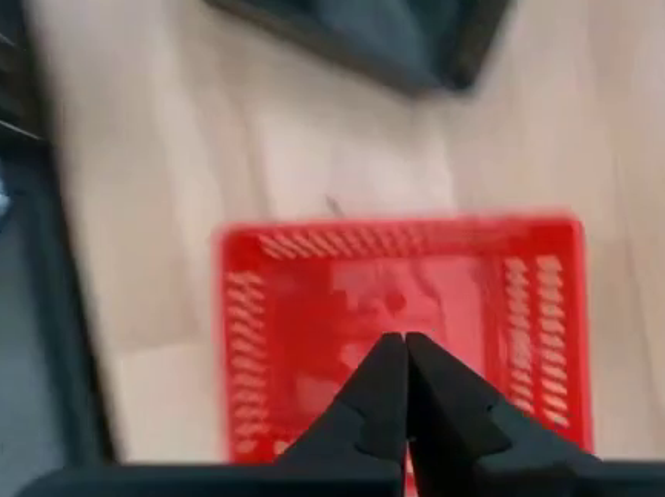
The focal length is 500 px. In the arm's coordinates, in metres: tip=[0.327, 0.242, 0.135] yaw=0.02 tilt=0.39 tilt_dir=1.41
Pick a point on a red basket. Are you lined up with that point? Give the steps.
Red basket: pixel (469, 281)
Where the gripper would land: (356, 321)
Gap right in the picture ≈ 0.060 m
Gap up in the picture ≈ 0.020 m
Picture right, in the arm's axes = (cos(yaw), sin(yaw)) = (cos(0.02), sin(0.02)) = (1.000, 0.020)
Picture up, in the arm's axes = (-sin(yaw), cos(yaw)) = (-0.020, 1.000)
Move = gap right * picture right + gap up * picture up = 0.060 * (1.000, 0.020) + 0.020 * (-0.020, 1.000) = (0.060, 0.021) m
Goal = tip + move = (0.327, 0.242) + (0.060, 0.021) = (0.387, 0.263) m
Distance to move = sqrt(0.060^2 + 0.021^2) = 0.064 m
Lined up (within 0.02 m)? 0.064 >= 0.02, so no
